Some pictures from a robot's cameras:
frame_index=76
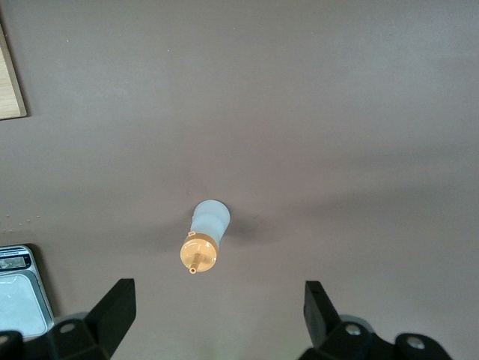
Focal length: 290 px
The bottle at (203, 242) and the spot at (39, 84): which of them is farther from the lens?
spot at (39, 84)
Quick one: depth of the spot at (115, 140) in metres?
0.54
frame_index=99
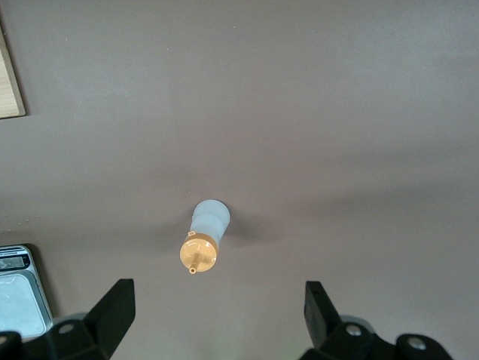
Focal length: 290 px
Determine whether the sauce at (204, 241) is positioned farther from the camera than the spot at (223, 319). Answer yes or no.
No
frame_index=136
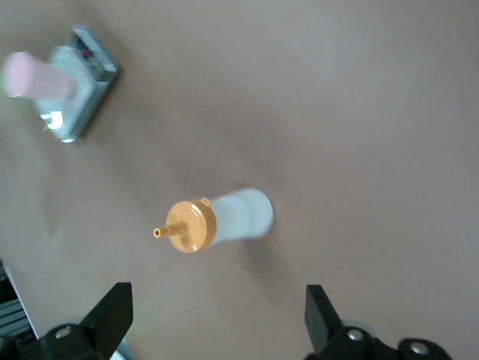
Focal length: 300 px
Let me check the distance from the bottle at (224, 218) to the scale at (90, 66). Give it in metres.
0.46
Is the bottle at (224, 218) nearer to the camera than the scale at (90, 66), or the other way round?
bottle
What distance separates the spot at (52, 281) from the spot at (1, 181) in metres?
0.33
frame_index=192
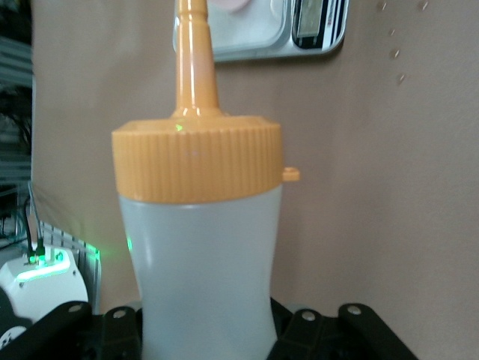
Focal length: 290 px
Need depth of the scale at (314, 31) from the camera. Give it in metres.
0.28
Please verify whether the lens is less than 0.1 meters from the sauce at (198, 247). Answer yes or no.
Yes
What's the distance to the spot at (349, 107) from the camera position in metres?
0.28
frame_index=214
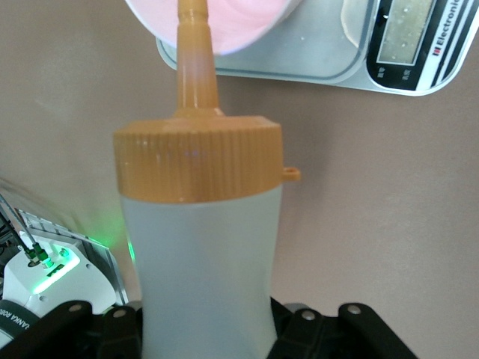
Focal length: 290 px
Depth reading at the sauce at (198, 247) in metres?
0.08
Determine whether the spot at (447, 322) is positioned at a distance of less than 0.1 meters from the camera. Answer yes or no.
No
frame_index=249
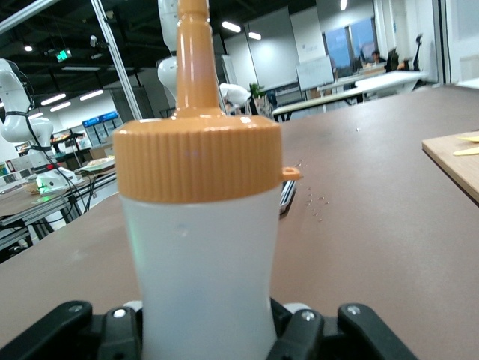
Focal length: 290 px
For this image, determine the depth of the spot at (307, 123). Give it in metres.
1.34
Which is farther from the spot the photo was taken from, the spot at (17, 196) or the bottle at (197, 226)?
spot at (17, 196)
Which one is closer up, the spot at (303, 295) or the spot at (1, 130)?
spot at (303, 295)
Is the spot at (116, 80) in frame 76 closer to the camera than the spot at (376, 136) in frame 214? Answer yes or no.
No
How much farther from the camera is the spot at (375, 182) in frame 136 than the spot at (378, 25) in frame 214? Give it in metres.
0.19
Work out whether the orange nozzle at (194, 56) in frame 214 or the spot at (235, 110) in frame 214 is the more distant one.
spot at (235, 110) in frame 214
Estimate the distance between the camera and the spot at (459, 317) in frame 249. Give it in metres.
0.22
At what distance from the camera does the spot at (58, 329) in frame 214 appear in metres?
0.10
